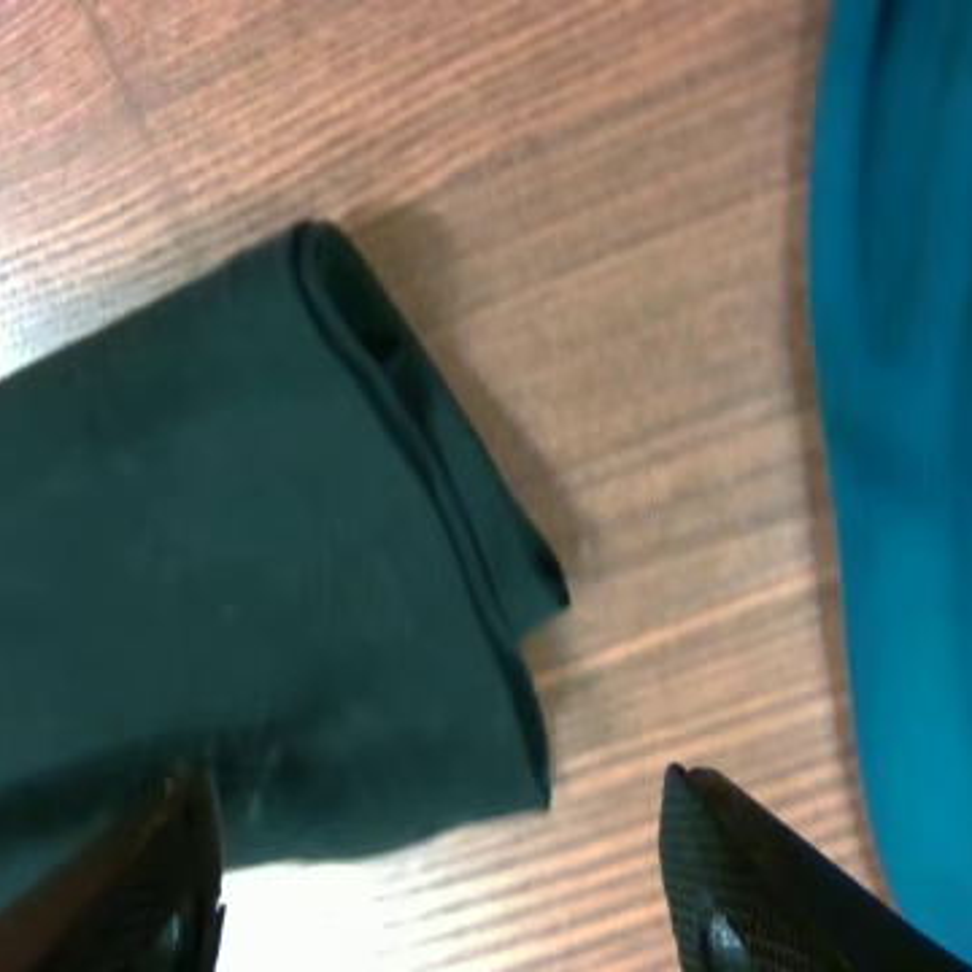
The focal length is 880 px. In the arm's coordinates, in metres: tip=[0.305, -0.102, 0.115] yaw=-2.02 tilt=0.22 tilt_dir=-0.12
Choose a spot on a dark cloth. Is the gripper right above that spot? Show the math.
Dark cloth: pixel (195, 565)
Spot straight below the gripper: (501, 518)
Error right in the image ≈ -0.080 m
Error up in the image ≈ -0.016 m
Image right, in the arm's axes = (cos(yaw), sin(yaw)) = (cos(-2.02), sin(-2.02)) = (-0.434, -0.901)
Image up, in the arm's axes = (-sin(yaw), cos(yaw)) = (0.901, -0.434)
Move = error right × image right + error up × image up = -0.080 × (-0.434, -0.901) + (-0.016) × (0.901, -0.434) = (0.020, 0.079) m
New position = tip + move = (0.305, -0.102) + (0.020, 0.079) = (0.325, -0.023) m
Distance to move = √(0.020² + 0.079²) = 0.081 m
Lined up (within 0.02 m)? 0.081 ≥ 0.02, so no
